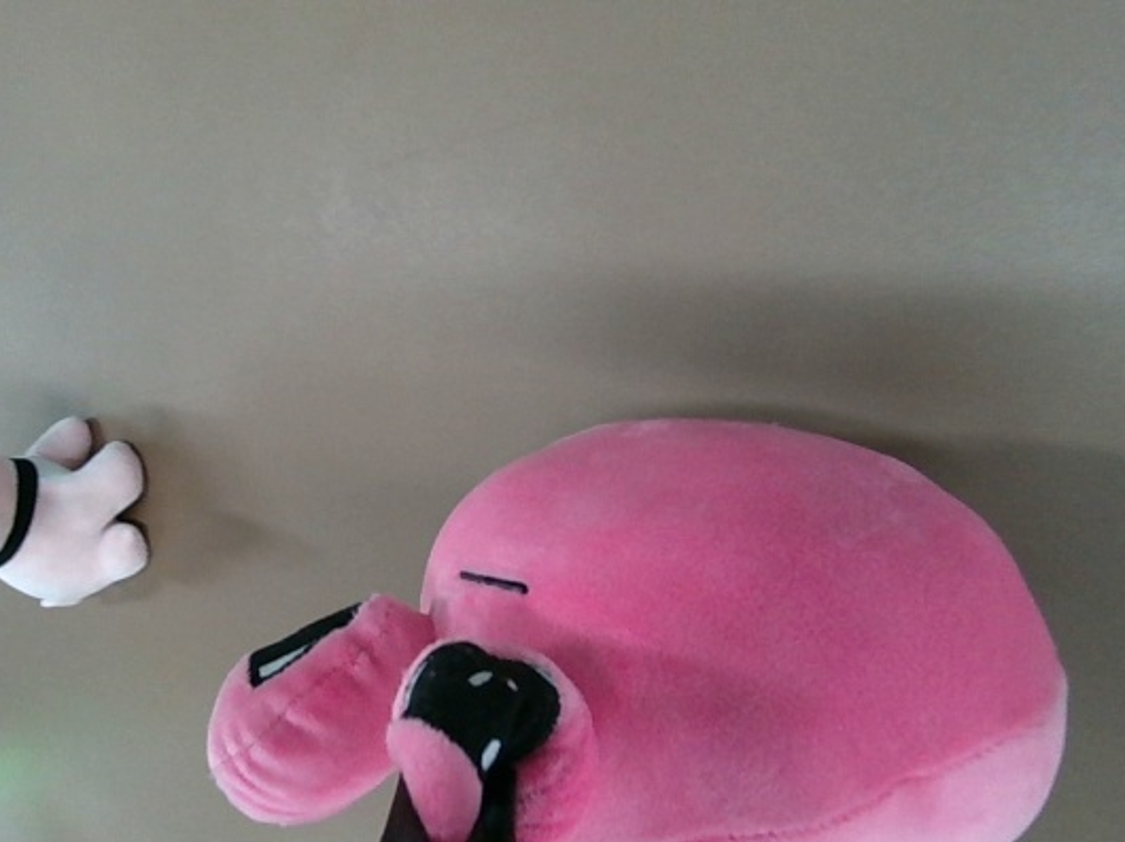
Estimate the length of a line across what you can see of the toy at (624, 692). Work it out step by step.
Physical size ≈ 20.7 cm
Endpoints: (211, 753), (1045, 631)
Apparent size = √((1045 - 211)² + (753 - 631)²) = 843 px
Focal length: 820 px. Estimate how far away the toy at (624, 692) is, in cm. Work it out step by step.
Depth = focal length · physical size / apparent size = 820 · 20.7 / 843 = 20.1 cm
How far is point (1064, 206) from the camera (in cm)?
25.6
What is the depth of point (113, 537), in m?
0.547
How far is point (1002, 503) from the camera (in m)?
0.284
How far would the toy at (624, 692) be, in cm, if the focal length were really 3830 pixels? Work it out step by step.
Depth = focal length · physical size / apparent size = 3830 · 20.7 / 843 = 94.0 cm
